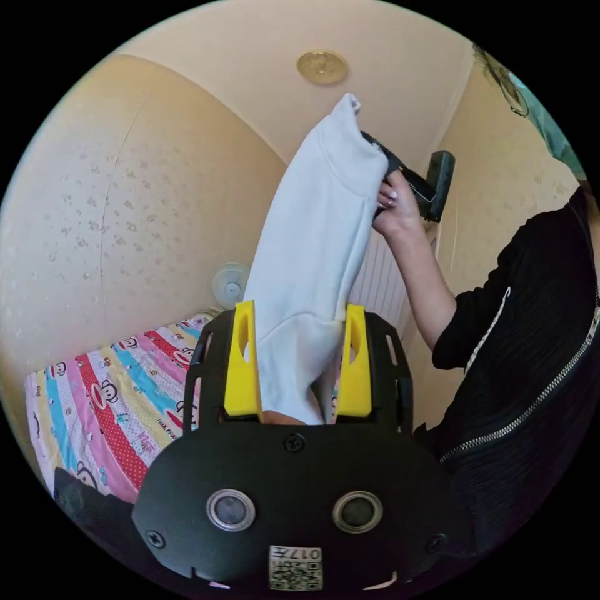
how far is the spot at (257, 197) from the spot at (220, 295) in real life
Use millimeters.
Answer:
That's roughly 1411 millimeters.
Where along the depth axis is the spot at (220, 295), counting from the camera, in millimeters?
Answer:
The camera is 1423 millimeters from the spot at (220, 295).
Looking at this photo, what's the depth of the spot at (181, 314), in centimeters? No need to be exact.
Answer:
About 139 centimeters from the camera.
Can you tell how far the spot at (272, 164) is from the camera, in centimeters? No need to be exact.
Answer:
The camera is 200 centimeters from the spot at (272, 164).
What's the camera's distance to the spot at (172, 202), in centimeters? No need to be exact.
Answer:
Depth: 103 centimeters.
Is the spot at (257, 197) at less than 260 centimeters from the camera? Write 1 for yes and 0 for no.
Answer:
1
